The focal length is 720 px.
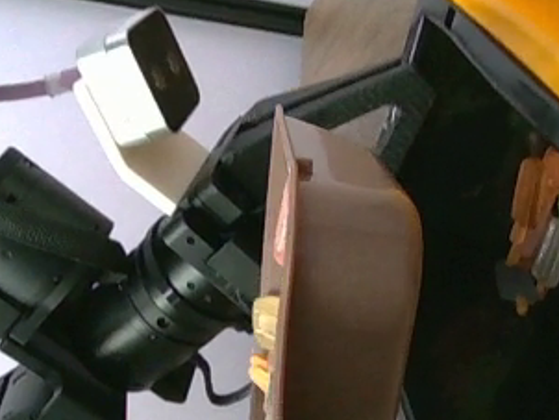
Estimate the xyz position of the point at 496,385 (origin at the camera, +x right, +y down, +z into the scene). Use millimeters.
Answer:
(77, 62, 250)

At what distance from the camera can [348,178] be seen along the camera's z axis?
4.90 inches

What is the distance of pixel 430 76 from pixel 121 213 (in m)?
0.605

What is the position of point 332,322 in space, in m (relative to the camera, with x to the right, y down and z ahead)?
(0.008, 0.017, 0.111)

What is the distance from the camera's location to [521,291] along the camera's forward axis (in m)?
0.294

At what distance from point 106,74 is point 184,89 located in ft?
0.115

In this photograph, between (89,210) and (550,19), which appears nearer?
(550,19)

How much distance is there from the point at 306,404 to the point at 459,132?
0.195 meters

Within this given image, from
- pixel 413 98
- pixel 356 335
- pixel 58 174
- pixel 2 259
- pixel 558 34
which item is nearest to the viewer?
pixel 356 335

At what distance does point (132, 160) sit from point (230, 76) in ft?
2.012

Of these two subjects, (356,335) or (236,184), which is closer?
(356,335)

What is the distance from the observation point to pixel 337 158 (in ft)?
0.460

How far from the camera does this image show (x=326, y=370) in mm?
112

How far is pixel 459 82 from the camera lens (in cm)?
27.1

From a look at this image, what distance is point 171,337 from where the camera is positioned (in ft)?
1.049

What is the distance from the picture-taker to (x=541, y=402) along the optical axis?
0.807 feet

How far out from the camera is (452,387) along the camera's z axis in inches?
9.63

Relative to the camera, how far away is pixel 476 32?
0.212m

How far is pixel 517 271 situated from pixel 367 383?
0.209m

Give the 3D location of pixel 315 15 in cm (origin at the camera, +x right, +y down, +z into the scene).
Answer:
(4.1, -21.7, 81.5)

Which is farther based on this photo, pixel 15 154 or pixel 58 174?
pixel 58 174

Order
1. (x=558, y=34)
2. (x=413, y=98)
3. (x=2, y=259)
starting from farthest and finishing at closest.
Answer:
(x=2, y=259)
(x=413, y=98)
(x=558, y=34)

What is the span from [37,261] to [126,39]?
108mm
